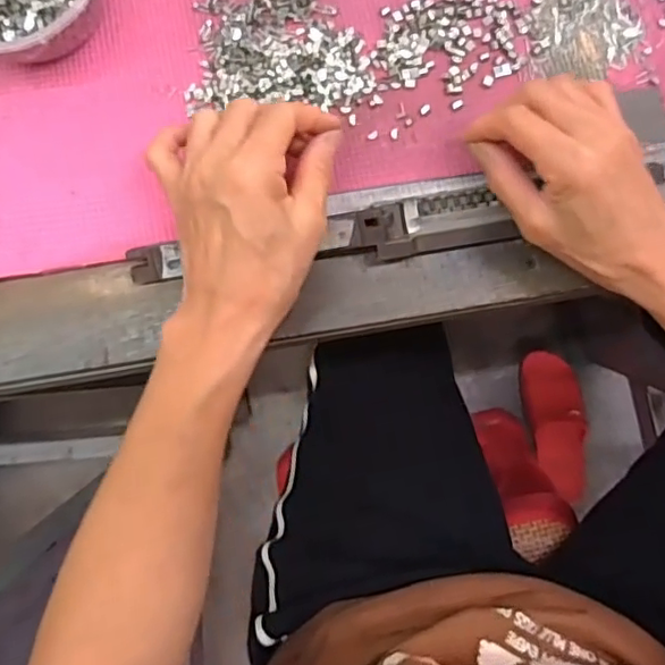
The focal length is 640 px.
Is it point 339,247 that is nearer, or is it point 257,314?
point 257,314

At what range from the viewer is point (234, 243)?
0.31 metres

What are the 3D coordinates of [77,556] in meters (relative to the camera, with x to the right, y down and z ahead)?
(-0.119, 0.101, 0.340)

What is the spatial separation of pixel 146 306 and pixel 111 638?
16.3cm

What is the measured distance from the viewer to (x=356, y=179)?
0.38 meters

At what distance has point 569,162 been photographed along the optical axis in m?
0.29

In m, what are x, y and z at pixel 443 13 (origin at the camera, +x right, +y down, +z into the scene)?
(0.070, -0.203, 0.374)

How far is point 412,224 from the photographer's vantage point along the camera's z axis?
36.6cm

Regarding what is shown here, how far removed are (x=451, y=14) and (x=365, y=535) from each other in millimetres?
430

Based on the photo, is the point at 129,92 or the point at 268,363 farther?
the point at 268,363

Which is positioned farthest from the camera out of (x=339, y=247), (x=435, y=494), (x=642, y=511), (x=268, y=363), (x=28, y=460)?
(x=268, y=363)

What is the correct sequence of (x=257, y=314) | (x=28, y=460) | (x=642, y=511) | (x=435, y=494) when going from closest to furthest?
1. (x=257, y=314)
2. (x=642, y=511)
3. (x=435, y=494)
4. (x=28, y=460)

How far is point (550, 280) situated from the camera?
37.8 centimetres

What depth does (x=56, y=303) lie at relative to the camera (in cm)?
39.3

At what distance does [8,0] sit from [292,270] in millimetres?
221

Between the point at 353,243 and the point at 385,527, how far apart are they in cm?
32.0

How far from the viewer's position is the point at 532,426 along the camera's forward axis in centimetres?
104.1

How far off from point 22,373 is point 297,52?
0.25 m

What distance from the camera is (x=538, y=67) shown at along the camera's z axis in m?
0.37

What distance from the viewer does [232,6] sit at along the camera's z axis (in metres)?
0.38

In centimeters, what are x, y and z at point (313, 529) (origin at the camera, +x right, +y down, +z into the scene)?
(-1.3, 15.8, 58.2)

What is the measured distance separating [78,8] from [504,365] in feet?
2.87

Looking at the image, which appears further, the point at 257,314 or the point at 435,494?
the point at 435,494
